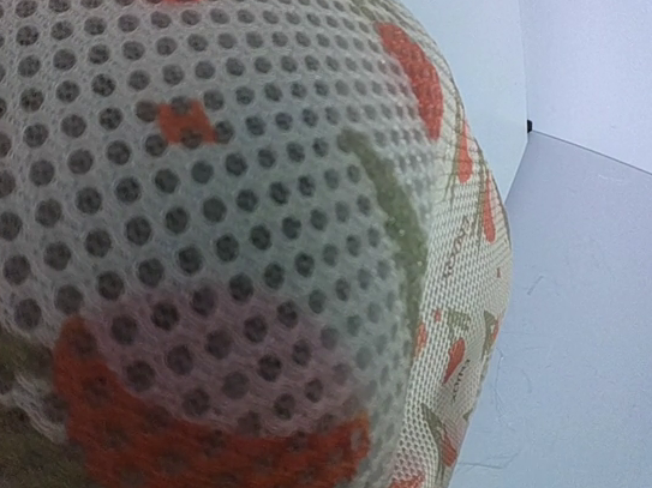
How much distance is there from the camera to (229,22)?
63mm

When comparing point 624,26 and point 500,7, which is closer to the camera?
point 500,7

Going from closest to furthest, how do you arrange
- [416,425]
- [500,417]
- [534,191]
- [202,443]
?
[202,443], [416,425], [500,417], [534,191]

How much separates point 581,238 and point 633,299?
15.3 cm

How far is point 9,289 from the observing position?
43 mm

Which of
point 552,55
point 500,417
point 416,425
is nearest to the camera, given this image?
point 416,425

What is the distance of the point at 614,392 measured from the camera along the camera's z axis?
1.832ft

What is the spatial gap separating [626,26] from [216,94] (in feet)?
2.01

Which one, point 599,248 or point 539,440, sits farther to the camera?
point 599,248

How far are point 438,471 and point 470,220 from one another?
0.320 ft

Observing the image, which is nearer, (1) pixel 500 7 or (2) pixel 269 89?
(2) pixel 269 89

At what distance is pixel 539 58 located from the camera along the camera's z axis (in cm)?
56.9

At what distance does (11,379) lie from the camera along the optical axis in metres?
0.04

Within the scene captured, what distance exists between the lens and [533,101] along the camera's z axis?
685mm

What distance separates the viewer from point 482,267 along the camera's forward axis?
0.517ft

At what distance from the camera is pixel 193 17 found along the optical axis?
2.35 inches

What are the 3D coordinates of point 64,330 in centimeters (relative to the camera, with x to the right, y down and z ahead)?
(-3.5, 1.2, 4.7)

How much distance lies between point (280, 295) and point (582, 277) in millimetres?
752

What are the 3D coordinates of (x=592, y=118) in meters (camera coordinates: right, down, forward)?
(0.495, -0.226, 0.625)

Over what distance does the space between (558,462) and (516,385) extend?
164 mm

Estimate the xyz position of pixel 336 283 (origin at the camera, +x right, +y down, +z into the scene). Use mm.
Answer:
(2, 7, 68)

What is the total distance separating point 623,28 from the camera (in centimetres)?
40.8

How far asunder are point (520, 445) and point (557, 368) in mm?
146
